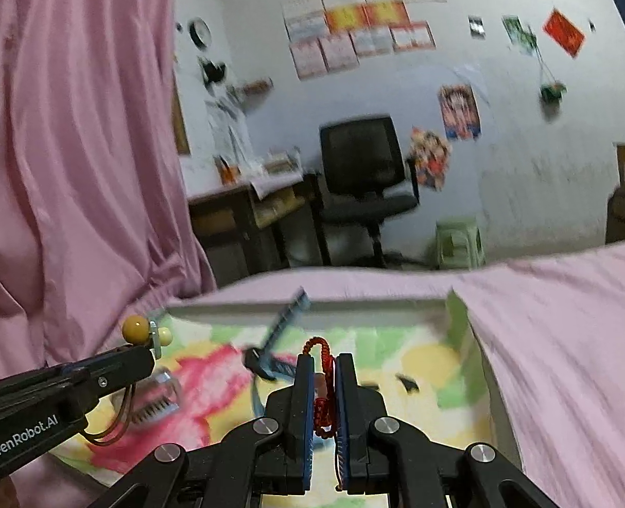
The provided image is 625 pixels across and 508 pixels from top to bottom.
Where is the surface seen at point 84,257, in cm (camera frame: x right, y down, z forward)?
(-56.1, -0.4, 62.8)

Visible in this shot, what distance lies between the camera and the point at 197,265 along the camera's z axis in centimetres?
97.9

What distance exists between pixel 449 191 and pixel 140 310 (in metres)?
1.862

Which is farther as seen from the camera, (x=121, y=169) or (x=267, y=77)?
(x=267, y=77)

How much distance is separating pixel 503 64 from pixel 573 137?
711mm

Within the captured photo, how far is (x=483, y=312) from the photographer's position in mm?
320

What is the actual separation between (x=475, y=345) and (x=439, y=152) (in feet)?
6.260

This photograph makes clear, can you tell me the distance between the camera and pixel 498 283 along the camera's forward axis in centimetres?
39.9

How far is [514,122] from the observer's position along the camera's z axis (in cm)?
165.5

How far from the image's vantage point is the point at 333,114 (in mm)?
1905

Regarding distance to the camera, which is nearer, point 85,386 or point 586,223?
point 85,386

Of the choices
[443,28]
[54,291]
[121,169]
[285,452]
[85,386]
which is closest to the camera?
[285,452]

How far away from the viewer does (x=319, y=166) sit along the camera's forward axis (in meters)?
2.012

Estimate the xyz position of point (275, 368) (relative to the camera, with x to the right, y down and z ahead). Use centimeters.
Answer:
(-2.1, 6.4, 17.0)

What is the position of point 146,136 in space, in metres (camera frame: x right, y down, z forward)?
(-0.497, -0.361, 0.810)

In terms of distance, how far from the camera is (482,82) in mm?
1631

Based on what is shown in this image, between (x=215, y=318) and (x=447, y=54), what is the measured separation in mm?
2129

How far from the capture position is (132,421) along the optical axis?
198 mm

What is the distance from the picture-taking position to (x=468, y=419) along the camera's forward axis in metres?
0.171

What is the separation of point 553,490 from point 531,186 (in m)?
2.216

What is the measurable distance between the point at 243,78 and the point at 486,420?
229.7 cm

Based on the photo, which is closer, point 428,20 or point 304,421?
point 304,421

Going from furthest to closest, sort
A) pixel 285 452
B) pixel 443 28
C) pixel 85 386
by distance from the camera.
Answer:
pixel 443 28 > pixel 85 386 > pixel 285 452
